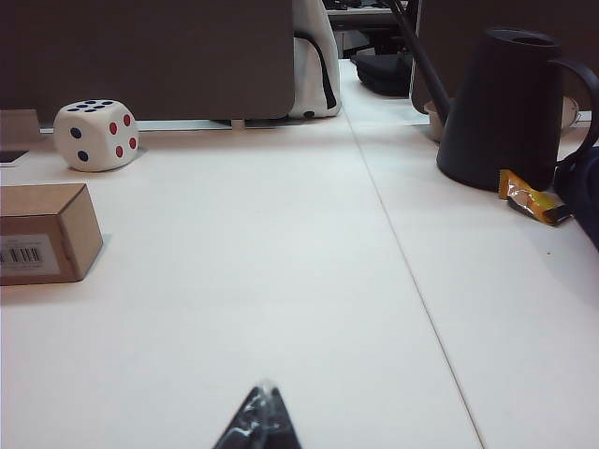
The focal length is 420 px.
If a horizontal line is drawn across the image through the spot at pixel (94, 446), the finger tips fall above it.
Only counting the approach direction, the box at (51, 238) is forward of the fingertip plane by 0.23 m.
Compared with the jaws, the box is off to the left.
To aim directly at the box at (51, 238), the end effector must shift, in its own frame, down.
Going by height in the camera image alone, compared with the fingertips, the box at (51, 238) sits higher.
